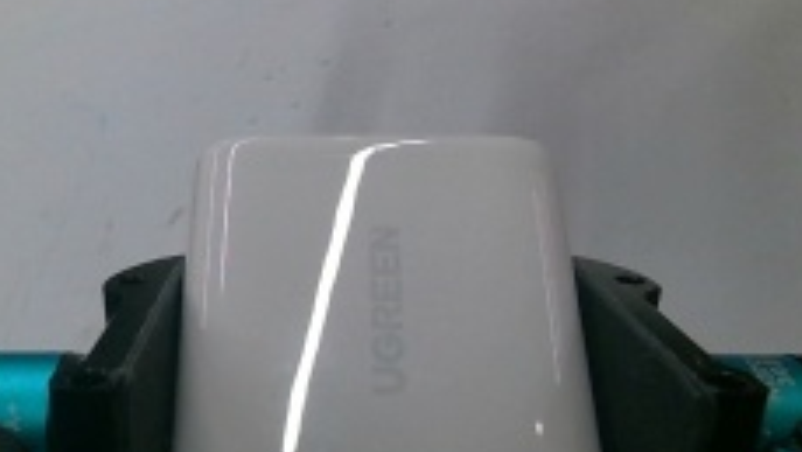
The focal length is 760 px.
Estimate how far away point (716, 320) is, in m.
0.207
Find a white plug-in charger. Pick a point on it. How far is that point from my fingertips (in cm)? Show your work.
Where the fingertips would meet: pixel (369, 359), depth ≈ 11.4 cm
White plug-in charger: pixel (390, 436), depth ≈ 8.8 cm
Forward = object depth - fingertip depth = 8.8 - 11.4 = -2.6 cm
Right of the fingertips ≈ 0.0 cm
Down from the fingertips ≈ 0.7 cm
Distance = √(forward² + right² + down²) = √((-2.6)² + 0.0² + 0.7²) = 2.7 cm
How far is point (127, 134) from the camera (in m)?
0.347
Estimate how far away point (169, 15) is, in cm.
40.1
